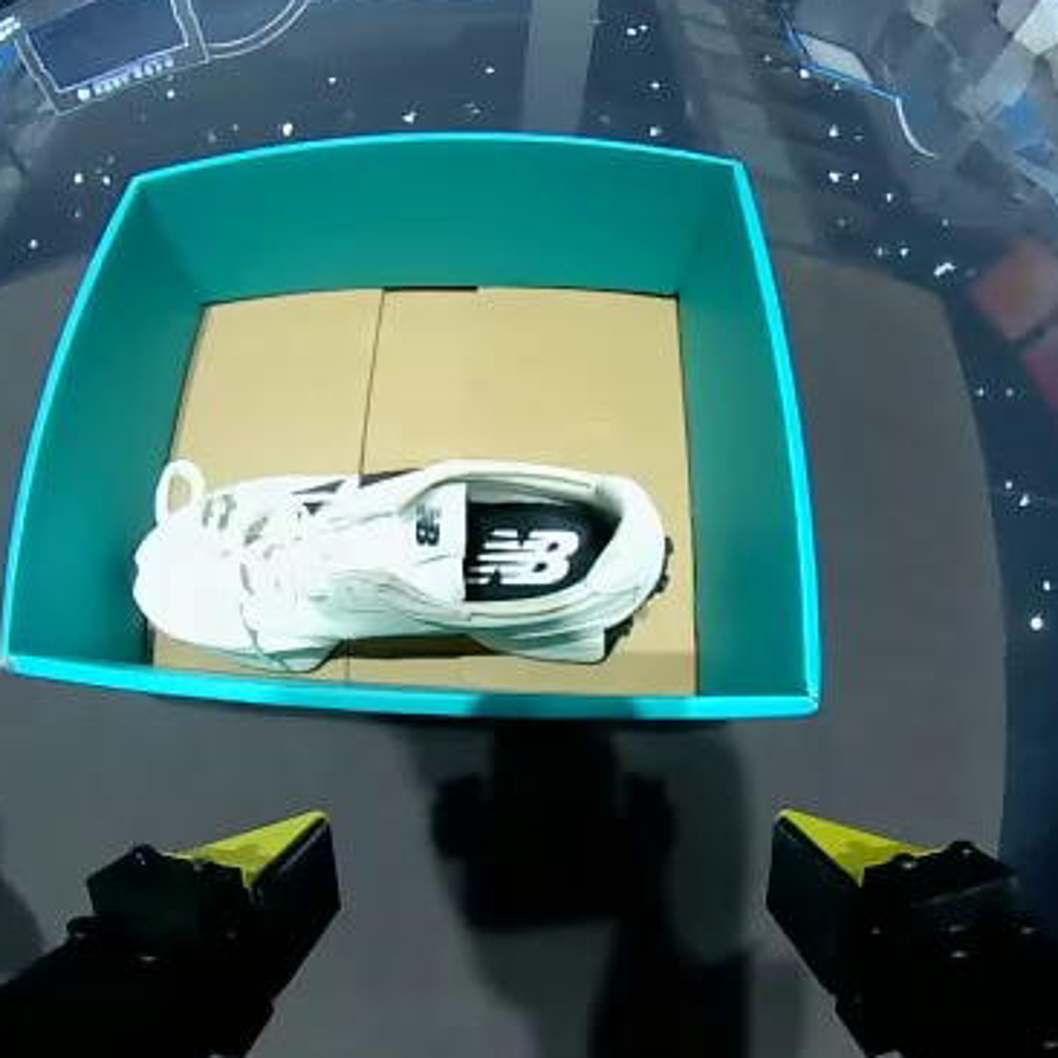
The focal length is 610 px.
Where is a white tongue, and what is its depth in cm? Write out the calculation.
Location: (420, 553)
Edge pixels: (422, 590), (426, 494)
Apparent size = √((426 - 422)² + (590 - 494)²) = 96 px
Physical size ≈ 4.3 cm
Distance from the camera = focal length × physical size / apparent size = 610 × 4.3 / 96 = 27.3 cm
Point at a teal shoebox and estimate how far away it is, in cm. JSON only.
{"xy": [440, 212], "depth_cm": 31.6}
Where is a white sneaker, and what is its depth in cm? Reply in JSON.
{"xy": [524, 559], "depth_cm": 31.4}
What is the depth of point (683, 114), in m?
0.46
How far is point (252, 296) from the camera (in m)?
0.37
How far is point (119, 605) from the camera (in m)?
0.31
